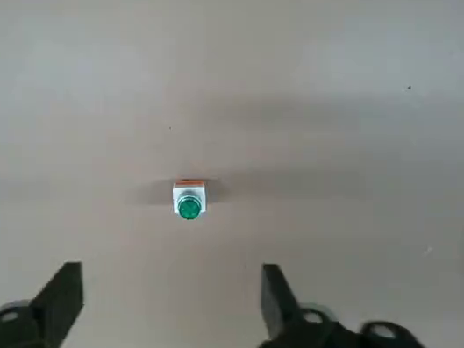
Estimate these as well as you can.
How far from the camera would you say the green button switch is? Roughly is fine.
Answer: ~37 cm
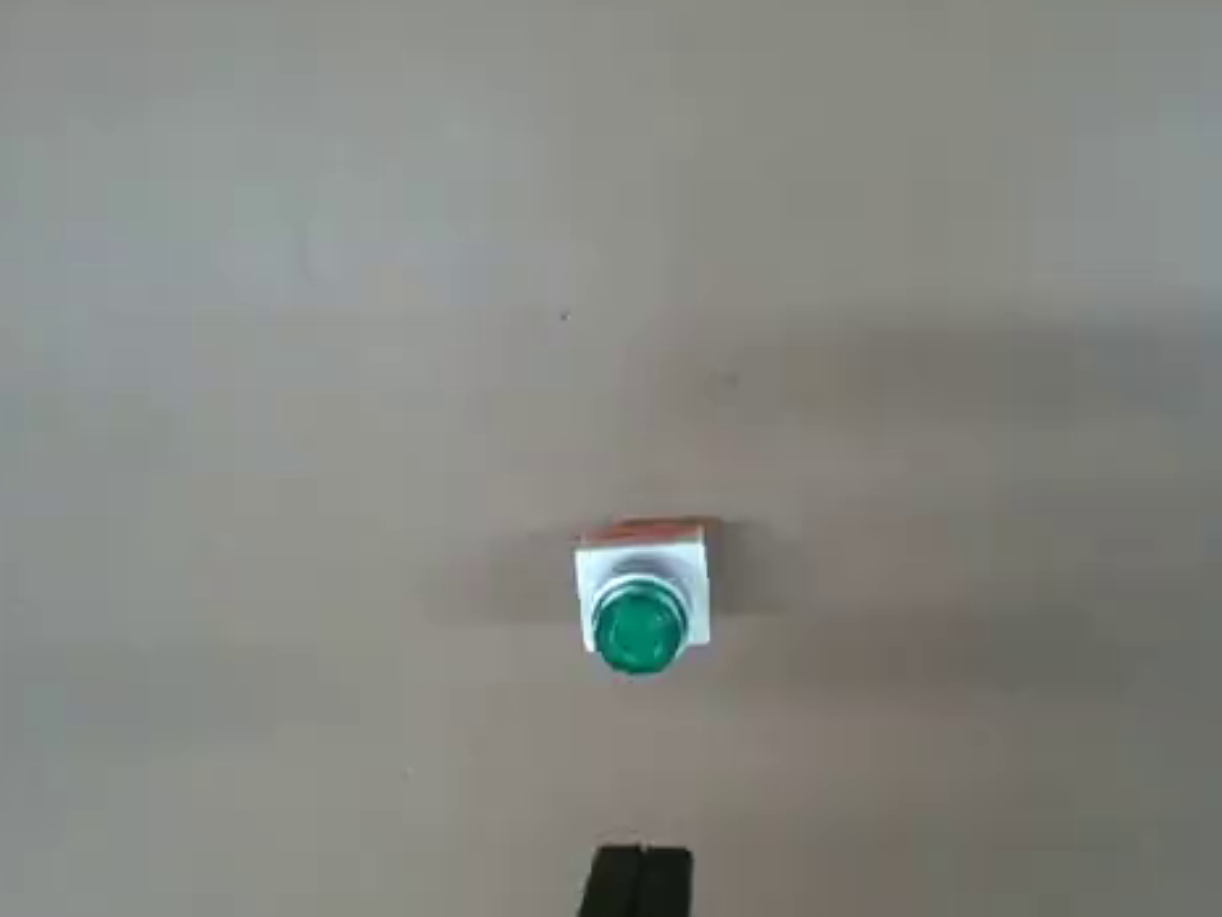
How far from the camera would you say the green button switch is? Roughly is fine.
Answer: ~26 cm
